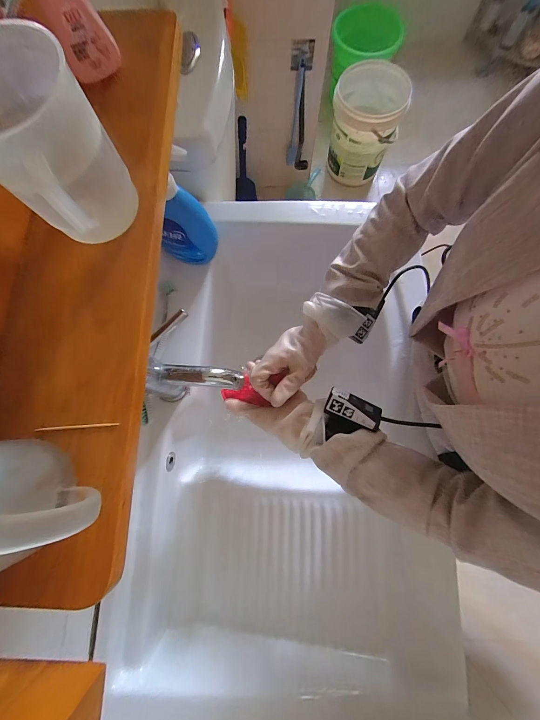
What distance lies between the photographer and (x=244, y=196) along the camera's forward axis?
1555 millimetres

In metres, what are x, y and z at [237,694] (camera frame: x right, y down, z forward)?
(-0.045, 0.453, 0.395)

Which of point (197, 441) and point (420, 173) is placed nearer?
point (420, 173)

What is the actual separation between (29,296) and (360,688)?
62.6 cm

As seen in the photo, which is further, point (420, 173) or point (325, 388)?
point (325, 388)

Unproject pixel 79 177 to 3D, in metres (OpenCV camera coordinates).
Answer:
(-0.123, -0.118, 0.188)

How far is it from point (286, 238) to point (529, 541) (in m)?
0.55

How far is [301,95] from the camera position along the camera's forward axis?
112.5cm

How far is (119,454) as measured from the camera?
20.9 cm

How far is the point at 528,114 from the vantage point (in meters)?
0.22

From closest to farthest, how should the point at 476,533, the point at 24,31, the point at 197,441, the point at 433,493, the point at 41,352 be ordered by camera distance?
the point at 24,31
the point at 41,352
the point at 476,533
the point at 433,493
the point at 197,441

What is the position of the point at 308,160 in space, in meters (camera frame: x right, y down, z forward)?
(0.186, -0.966, 1.408)

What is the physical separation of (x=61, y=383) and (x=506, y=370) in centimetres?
34.8

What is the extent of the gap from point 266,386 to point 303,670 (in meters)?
0.42

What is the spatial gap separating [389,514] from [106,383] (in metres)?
0.33

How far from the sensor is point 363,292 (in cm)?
37.9

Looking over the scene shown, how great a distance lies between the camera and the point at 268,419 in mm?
409

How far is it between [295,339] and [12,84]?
13.11 inches

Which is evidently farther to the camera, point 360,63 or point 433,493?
point 360,63

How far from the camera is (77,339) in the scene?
0.780 feet

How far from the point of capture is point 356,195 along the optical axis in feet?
5.43

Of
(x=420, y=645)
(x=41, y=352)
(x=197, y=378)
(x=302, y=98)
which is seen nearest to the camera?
(x=41, y=352)

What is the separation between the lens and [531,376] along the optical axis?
0.21m
